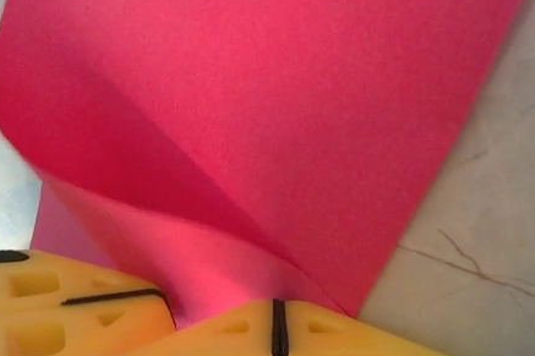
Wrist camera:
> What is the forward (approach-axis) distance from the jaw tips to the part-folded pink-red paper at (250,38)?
0.2 inches.
